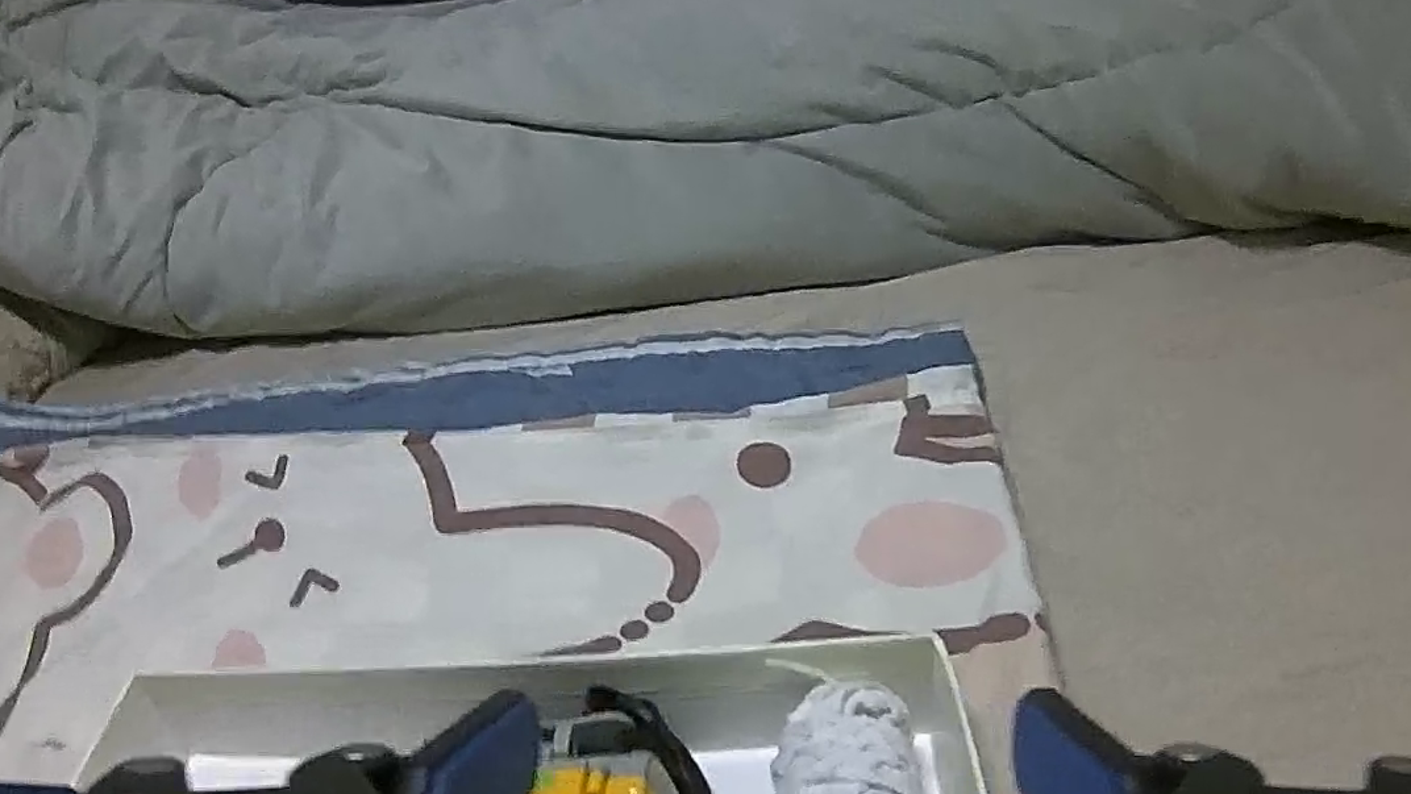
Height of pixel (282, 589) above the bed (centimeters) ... 2.4
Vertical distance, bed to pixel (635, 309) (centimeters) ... 0.0
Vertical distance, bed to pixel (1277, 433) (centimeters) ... 0.0
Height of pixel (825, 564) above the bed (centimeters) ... 1.5
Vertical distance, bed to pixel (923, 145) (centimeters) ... 8.0
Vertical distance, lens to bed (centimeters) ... 30.9
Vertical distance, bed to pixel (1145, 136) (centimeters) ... 8.2
